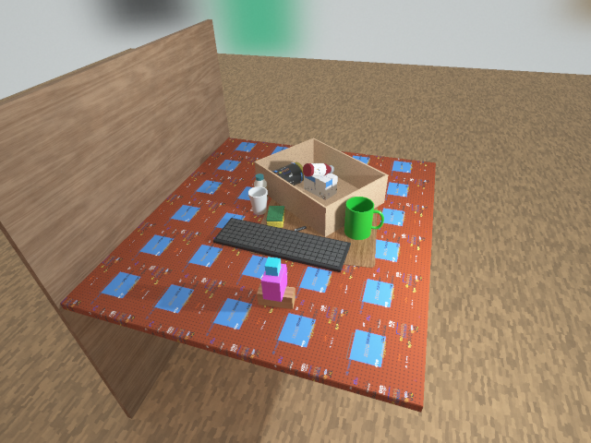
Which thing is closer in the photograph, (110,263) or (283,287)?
(283,287)

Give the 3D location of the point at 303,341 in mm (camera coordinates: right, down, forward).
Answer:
(20, 301, 934)

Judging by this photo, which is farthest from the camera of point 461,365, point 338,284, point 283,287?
point 461,365

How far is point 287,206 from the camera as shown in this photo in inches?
53.36

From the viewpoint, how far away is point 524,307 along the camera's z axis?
6.078ft

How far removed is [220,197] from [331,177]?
1.432 feet

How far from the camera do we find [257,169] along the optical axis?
4.669 ft

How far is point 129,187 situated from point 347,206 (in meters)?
0.729

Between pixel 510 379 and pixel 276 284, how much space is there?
49.23 inches

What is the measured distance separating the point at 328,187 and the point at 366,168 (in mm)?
158

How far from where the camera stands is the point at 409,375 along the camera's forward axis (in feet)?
2.807

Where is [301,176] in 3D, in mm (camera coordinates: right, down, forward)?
(23, -175, 1449)

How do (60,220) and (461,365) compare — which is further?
(461,365)

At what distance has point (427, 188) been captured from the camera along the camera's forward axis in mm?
1455

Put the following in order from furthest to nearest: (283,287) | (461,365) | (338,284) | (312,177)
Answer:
1. (461,365)
2. (312,177)
3. (338,284)
4. (283,287)

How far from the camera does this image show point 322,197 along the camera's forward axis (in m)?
1.407

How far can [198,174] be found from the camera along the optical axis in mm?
1587

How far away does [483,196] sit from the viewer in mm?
2616

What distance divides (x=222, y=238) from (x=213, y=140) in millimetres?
674

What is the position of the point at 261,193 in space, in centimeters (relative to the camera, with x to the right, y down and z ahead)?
(-12.3, -10.2, 134.9)

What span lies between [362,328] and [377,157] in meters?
0.922

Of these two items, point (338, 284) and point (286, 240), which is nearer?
point (338, 284)

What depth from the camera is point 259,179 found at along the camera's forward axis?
1.359 meters
